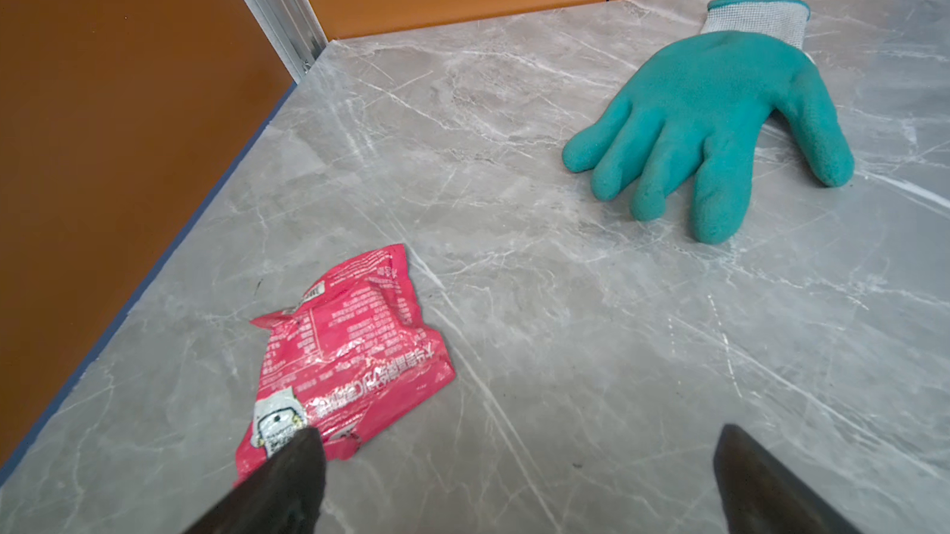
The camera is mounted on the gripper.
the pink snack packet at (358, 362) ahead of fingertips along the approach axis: 6.6 cm
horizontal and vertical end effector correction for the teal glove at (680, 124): right 9.0 cm; up 3.3 cm
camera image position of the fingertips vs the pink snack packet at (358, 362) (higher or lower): lower
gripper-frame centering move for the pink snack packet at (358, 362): left 6.7 cm; down 3.9 cm
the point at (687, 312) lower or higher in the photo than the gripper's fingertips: higher
